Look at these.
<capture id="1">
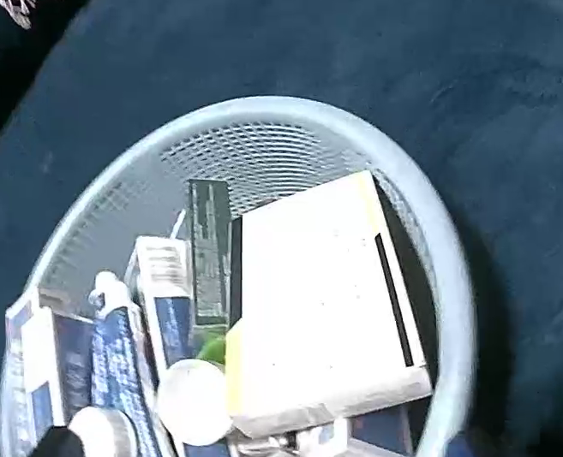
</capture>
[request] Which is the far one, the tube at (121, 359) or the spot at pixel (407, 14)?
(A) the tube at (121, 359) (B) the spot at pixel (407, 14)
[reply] (B)
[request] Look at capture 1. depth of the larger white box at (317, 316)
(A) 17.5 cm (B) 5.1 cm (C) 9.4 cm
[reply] (A)
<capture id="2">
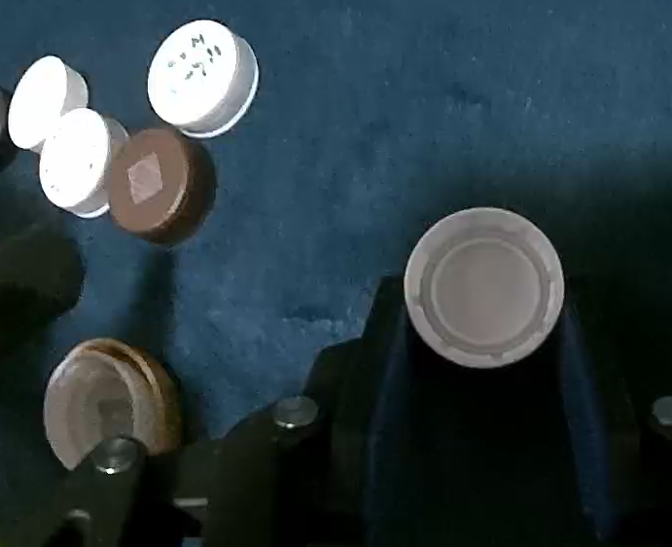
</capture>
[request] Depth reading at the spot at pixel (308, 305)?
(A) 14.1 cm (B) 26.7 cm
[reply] (A)
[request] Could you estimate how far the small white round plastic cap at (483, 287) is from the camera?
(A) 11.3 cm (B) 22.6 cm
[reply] (A)
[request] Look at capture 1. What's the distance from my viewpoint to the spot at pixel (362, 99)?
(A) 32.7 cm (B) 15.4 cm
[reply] (A)
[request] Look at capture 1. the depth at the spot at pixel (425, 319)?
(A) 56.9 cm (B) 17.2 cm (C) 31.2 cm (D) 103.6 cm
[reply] (B)
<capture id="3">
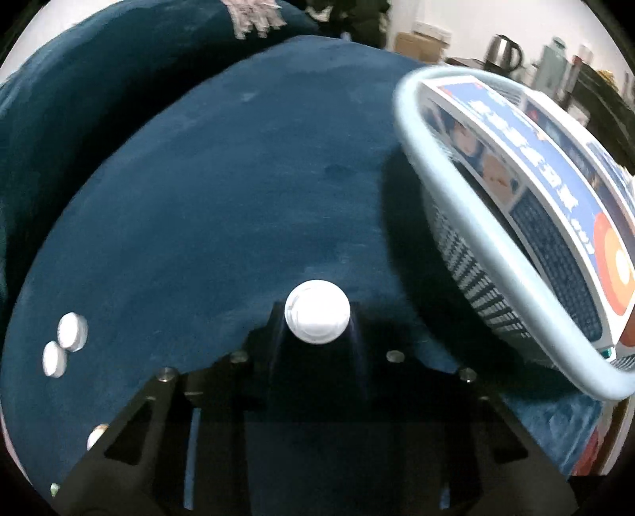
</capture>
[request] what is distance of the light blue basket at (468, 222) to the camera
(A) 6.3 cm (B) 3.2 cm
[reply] (A)
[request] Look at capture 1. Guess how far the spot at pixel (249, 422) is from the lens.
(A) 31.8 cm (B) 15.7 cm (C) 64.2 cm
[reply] (B)
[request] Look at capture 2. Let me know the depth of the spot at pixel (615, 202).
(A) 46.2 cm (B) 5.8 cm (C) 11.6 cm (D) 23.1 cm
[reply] (C)
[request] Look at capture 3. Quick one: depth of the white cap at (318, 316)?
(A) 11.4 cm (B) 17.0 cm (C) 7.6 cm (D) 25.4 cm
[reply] (A)
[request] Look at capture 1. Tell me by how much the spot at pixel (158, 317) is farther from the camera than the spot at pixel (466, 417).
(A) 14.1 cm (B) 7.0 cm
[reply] (B)
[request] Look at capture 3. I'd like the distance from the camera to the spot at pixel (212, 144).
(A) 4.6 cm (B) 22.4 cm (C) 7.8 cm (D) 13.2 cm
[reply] (B)
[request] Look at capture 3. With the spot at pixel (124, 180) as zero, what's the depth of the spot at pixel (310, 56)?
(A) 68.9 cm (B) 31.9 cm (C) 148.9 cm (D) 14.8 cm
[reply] (D)
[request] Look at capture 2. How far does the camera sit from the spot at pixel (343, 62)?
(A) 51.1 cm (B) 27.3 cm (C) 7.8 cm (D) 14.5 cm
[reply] (D)
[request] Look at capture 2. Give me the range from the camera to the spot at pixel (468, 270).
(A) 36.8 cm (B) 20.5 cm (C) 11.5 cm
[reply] (C)
